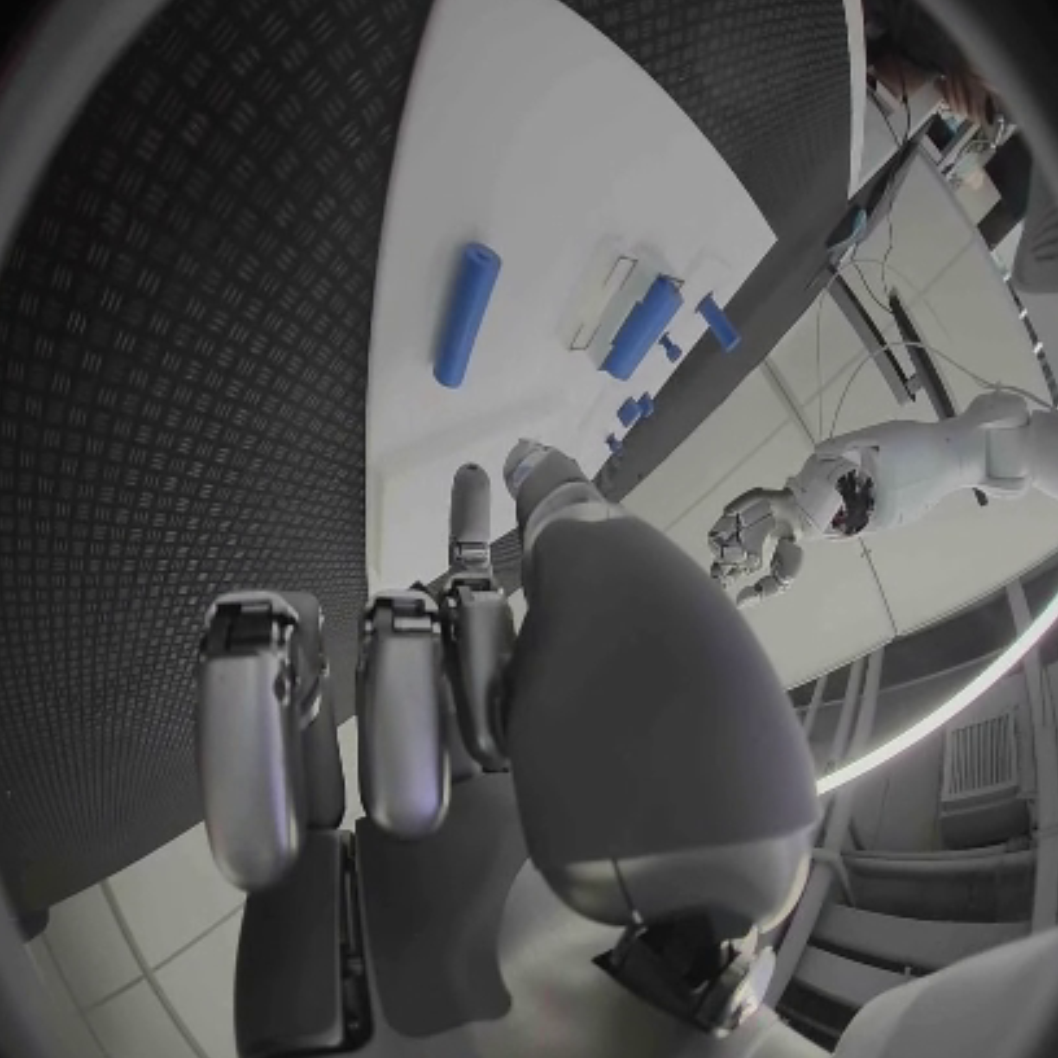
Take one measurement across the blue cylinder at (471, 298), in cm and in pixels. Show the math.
Actual size ≈ 4.8 cm
Endpoints: (449, 387), (484, 246)
Size in pixels = √((484 − 449)² + (387 − 246)²) = 145 px
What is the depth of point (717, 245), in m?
0.198
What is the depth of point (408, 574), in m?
0.322
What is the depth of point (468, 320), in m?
0.113
